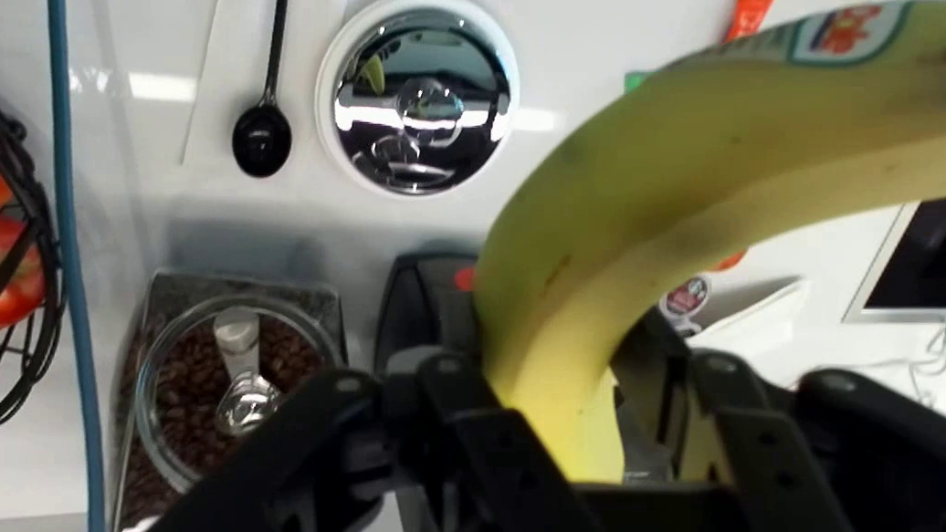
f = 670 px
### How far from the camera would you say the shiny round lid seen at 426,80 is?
46.3 centimeters

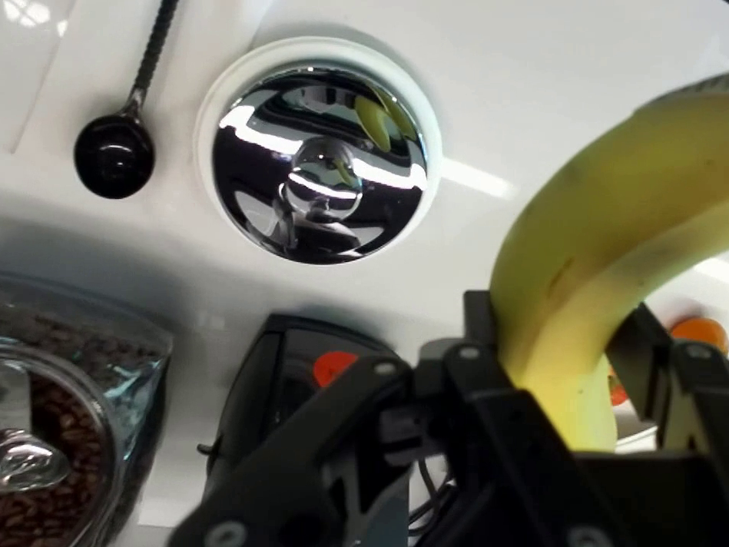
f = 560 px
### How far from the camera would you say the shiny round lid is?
33.5 centimeters

